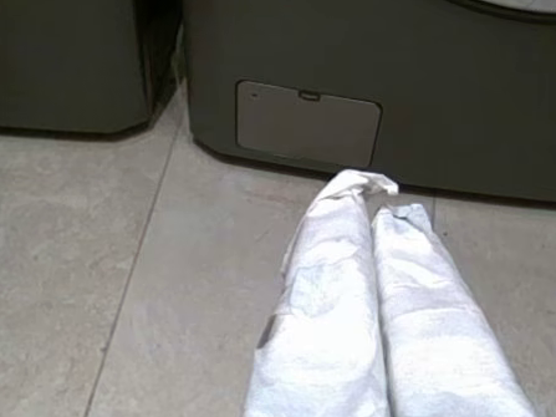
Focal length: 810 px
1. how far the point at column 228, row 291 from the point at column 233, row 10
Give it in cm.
Roughly 30.7 centimetres.
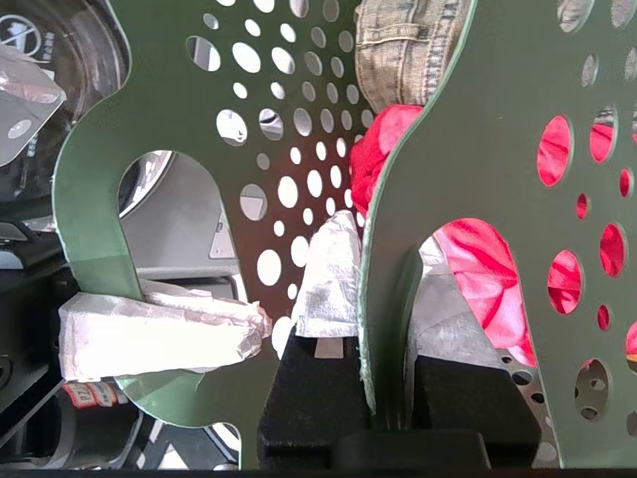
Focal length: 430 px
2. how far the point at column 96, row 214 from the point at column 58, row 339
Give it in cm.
Roughly 4.7 centimetres.
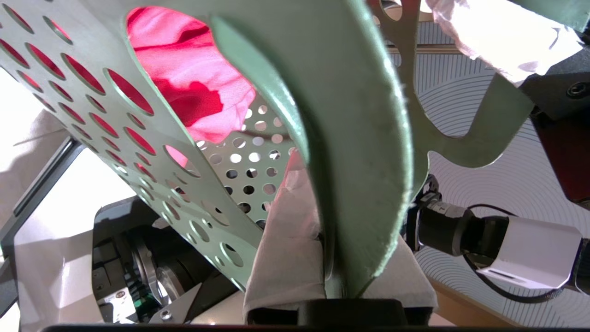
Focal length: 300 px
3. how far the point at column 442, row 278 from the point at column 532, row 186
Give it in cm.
Roughly 43.4 centimetres.
